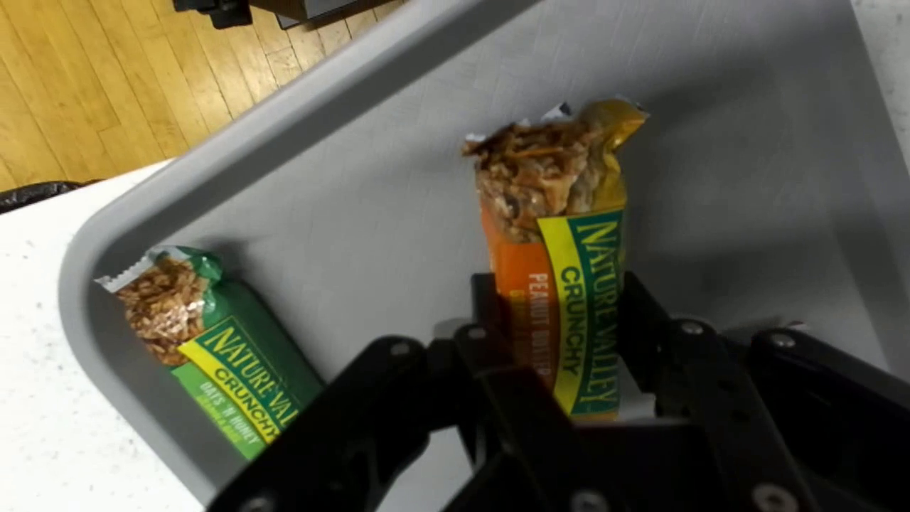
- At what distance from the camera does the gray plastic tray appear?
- Roughly 186mm
